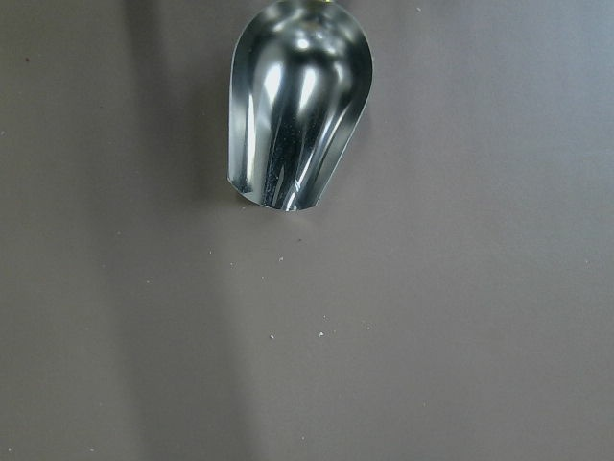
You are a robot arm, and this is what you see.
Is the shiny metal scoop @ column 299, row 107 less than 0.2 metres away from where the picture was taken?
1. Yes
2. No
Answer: 2. No
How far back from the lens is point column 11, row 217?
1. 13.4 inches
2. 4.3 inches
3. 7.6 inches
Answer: 1. 13.4 inches
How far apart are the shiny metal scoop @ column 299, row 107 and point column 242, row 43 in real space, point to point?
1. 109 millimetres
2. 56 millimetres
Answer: 2. 56 millimetres
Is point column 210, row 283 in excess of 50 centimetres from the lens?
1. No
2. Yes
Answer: 1. No
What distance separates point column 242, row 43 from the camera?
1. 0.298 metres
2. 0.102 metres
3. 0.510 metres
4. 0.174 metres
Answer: 1. 0.298 metres
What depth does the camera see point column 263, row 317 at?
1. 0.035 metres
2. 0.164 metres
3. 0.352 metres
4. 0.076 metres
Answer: 3. 0.352 metres
